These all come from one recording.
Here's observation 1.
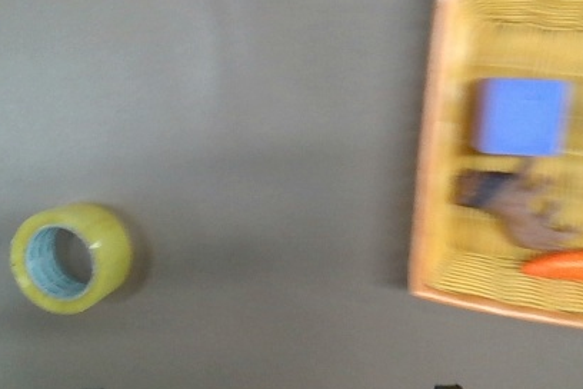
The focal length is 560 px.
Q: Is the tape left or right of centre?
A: Left
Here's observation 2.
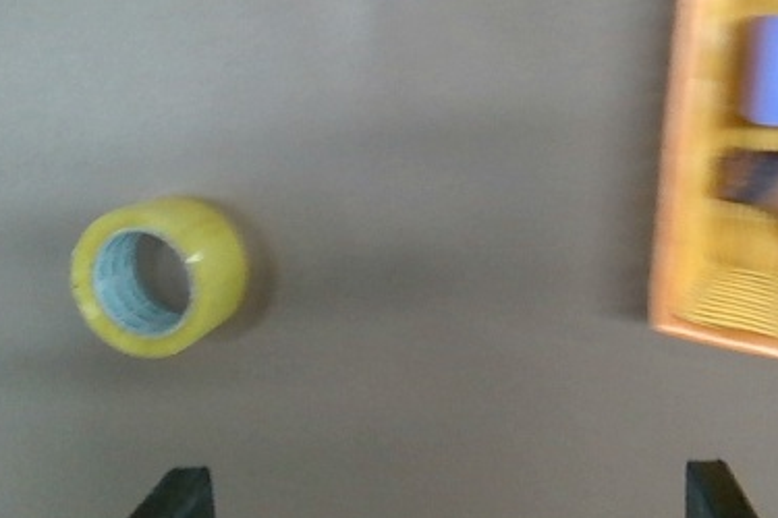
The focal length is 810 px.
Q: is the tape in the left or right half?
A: Left
